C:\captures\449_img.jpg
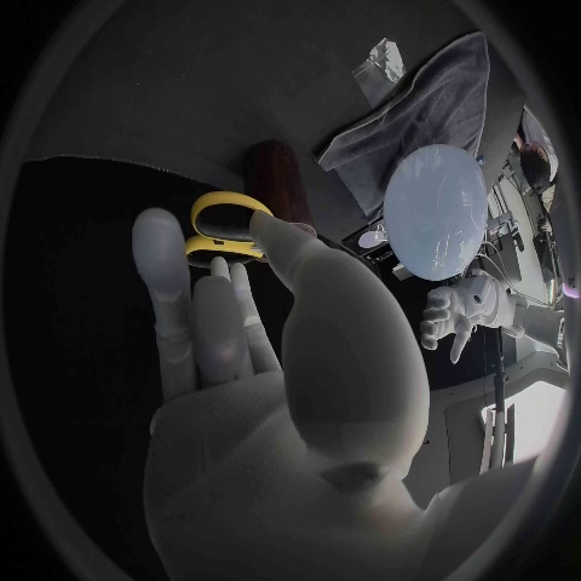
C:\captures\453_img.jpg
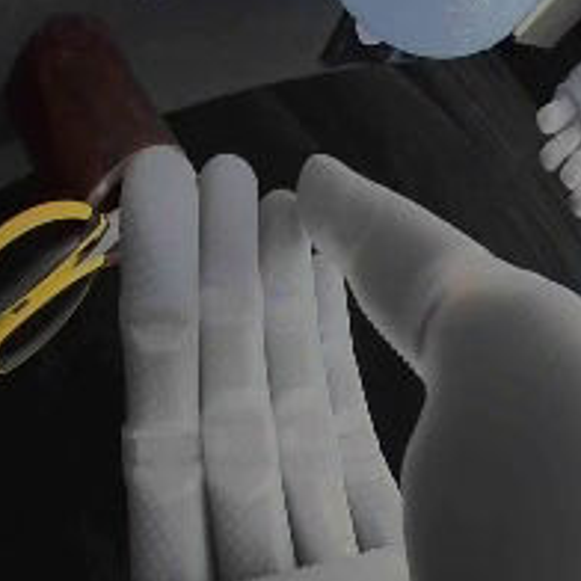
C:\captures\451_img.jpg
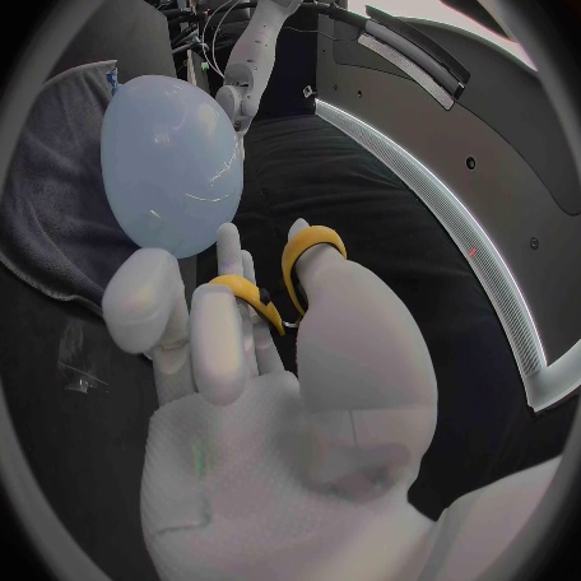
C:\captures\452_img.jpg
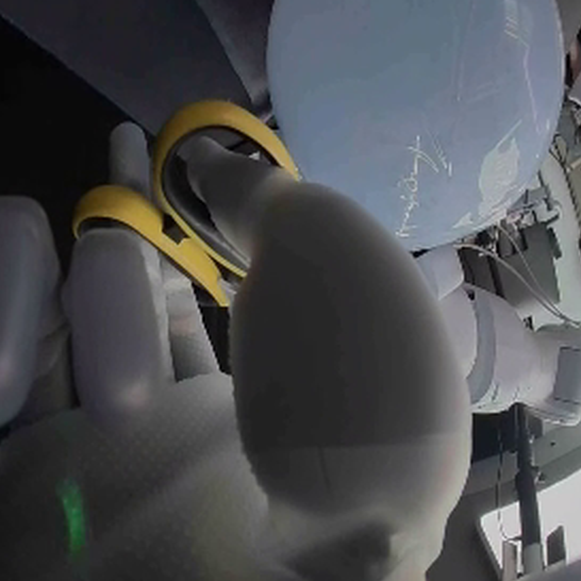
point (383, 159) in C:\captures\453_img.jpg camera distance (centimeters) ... 108.4
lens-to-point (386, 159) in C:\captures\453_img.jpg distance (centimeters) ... 109.2
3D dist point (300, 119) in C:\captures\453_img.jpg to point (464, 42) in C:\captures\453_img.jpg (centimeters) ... 79.1
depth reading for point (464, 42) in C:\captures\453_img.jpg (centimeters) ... 23.2
